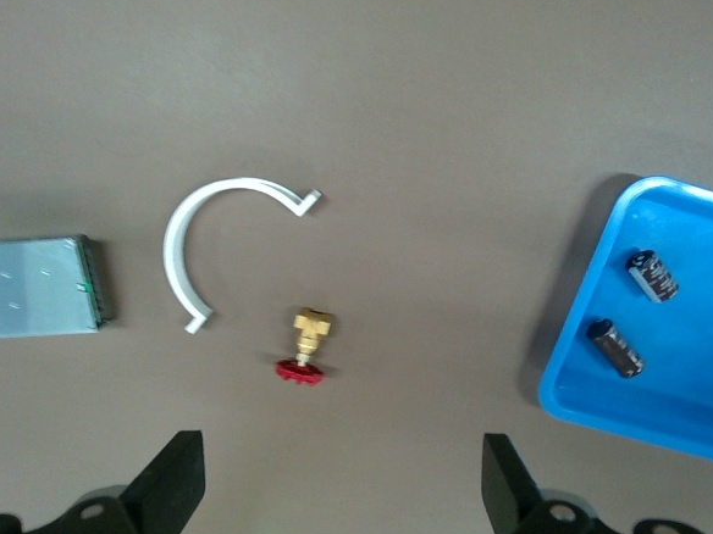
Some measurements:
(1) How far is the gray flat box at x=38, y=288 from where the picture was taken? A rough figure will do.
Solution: 19 inches
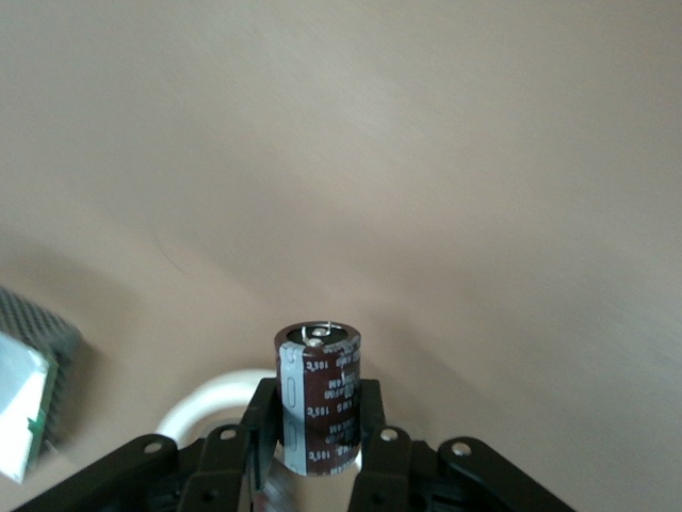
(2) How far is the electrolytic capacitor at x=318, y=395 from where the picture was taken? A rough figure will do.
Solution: 5 inches
